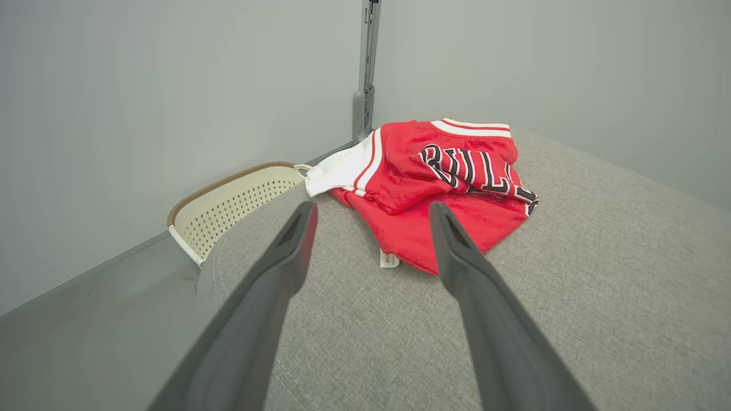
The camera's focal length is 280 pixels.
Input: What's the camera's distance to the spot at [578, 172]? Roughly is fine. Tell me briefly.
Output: The distance between the lens and the spot at [578, 172] is 35 centimetres.
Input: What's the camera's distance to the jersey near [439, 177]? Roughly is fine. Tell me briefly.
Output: The distance between the lens and the jersey near [439, 177] is 26 centimetres.
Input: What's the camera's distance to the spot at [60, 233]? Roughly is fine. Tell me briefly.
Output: The distance between the lens and the spot at [60, 233] is 45 centimetres.
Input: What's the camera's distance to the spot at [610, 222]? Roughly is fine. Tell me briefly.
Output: The distance between the lens and the spot at [610, 222] is 27 centimetres.
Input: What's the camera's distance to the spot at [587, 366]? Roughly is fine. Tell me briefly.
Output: The distance between the lens and the spot at [587, 366] is 17 centimetres.
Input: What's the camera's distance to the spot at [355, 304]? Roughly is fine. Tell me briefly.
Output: The distance between the lens and the spot at [355, 304] is 21 centimetres.
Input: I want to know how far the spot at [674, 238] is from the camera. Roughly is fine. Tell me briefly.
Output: The camera is separated from the spot at [674, 238] by 26 centimetres.
